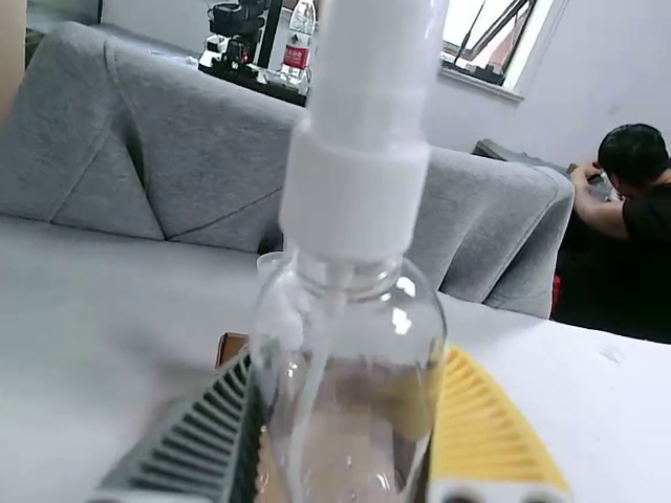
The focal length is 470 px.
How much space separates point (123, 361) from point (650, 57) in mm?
2654

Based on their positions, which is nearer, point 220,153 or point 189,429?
point 189,429

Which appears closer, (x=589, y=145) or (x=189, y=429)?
(x=189, y=429)

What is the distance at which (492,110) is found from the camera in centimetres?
234.0

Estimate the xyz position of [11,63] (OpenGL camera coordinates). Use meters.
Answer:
(-0.692, 0.405, -1.003)

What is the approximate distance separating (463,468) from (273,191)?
34.5 centimetres

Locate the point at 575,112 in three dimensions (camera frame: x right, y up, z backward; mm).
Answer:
(1168, 690, -2328)

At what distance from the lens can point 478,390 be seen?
98mm

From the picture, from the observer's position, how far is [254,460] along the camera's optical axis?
91 millimetres

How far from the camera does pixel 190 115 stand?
0.346m

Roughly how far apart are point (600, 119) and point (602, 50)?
0.320 metres

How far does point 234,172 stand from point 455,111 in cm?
217.3

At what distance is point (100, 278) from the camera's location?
1.283 ft

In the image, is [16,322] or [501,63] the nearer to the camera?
[16,322]

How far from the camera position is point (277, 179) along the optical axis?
395mm

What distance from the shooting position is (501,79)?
2336 millimetres

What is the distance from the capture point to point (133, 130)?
0.353 m

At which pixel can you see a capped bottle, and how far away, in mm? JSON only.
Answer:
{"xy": [352, 345], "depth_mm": 88}
